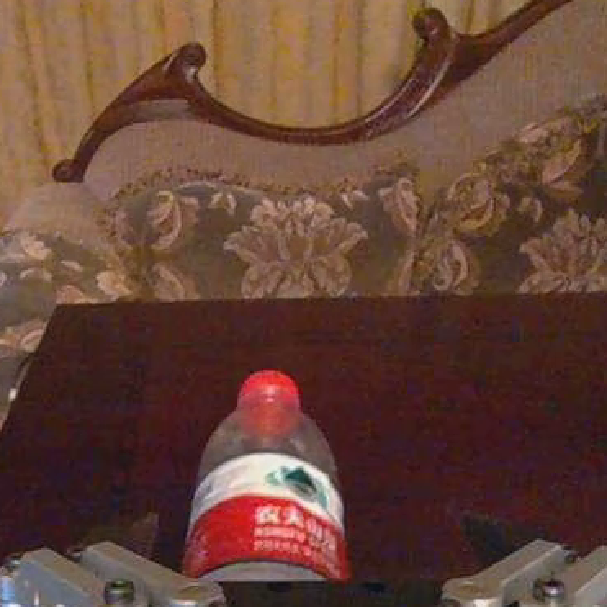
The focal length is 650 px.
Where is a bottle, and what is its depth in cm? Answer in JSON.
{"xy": [267, 503], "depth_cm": 23.8}
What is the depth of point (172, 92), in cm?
149.6
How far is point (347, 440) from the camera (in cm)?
37.4
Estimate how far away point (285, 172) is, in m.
1.507
